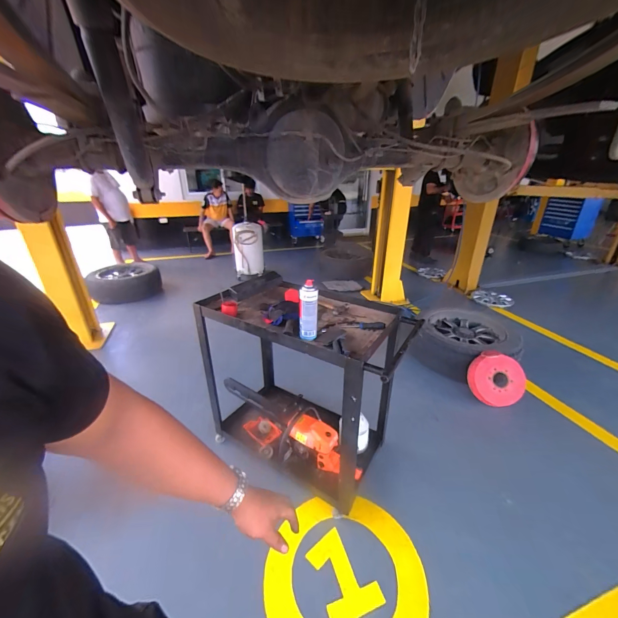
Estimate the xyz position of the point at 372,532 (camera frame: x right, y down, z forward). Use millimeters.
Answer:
(261, 928, 1214)

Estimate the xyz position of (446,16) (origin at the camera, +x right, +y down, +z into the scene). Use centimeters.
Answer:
(22.2, -47.4, 47.5)

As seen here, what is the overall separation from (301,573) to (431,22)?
161.9 cm

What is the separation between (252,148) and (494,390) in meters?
1.897

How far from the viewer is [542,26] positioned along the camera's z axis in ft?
1.473

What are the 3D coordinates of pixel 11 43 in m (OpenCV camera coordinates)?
(-0.448, -0.400, 0.440)

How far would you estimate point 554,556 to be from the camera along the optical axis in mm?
1175

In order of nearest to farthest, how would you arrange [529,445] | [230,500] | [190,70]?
[230,500]
[190,70]
[529,445]

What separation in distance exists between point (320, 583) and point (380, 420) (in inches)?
28.95

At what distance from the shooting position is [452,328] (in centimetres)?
230.1

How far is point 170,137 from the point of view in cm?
85.6

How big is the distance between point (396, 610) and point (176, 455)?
1.130 metres

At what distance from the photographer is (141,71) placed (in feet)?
3.017

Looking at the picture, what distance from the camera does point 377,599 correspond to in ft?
3.416

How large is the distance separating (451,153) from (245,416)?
1586mm

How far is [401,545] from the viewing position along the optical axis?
3.868 feet

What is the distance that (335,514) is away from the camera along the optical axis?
1274mm

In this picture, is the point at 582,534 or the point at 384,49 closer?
the point at 384,49

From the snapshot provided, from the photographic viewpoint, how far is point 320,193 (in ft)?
3.098

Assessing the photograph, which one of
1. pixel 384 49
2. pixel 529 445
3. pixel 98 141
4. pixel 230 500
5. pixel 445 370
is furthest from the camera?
pixel 445 370

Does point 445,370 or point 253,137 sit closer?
point 253,137

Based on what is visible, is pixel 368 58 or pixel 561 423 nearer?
pixel 368 58

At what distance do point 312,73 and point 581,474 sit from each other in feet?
6.684
